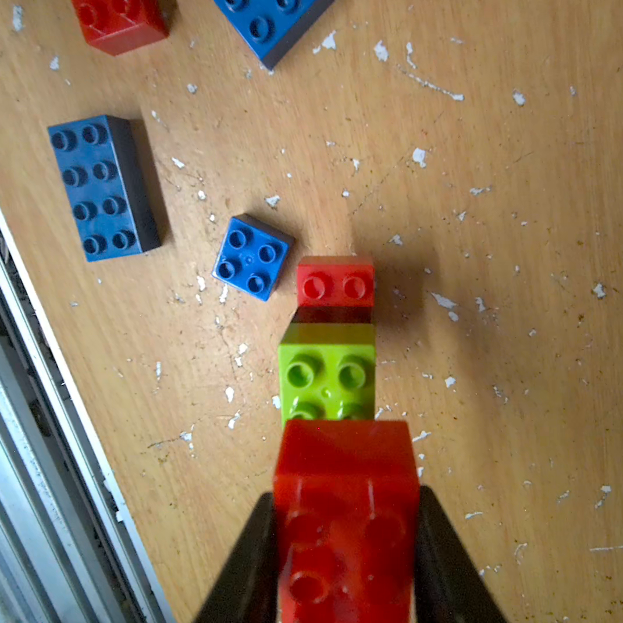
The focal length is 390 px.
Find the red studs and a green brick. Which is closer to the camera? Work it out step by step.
Red studs: pixel (335, 287), depth: about 15.5 cm
Green brick: pixel (327, 366), depth: about 12.3 cm
Comparison: 12.3 < 15.5
Closer to the camera: green brick
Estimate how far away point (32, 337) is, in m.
0.261
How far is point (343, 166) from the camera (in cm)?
20.0
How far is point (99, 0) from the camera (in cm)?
17.2
